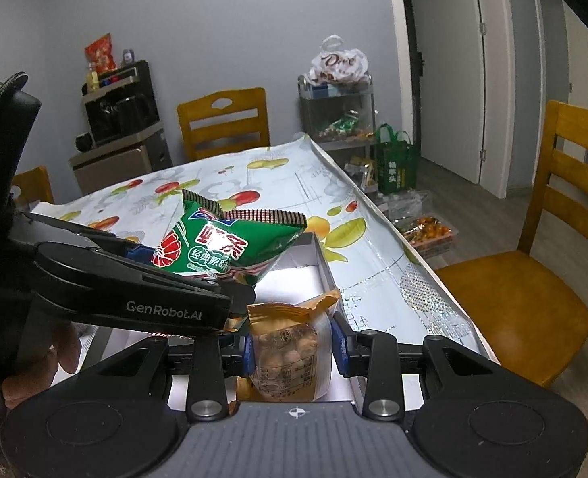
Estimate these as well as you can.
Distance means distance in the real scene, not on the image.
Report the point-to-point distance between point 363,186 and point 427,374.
Looks like 1.51 m.
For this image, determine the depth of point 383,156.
I'd estimate 1.49 m.
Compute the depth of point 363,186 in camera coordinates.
Estimated at 1.52 m.
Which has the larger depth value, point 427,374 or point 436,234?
Probably point 436,234.
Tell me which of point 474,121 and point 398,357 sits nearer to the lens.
Going with point 398,357.
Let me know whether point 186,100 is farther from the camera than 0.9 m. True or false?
true
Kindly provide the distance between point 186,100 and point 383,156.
My estimate is 1.06 m.
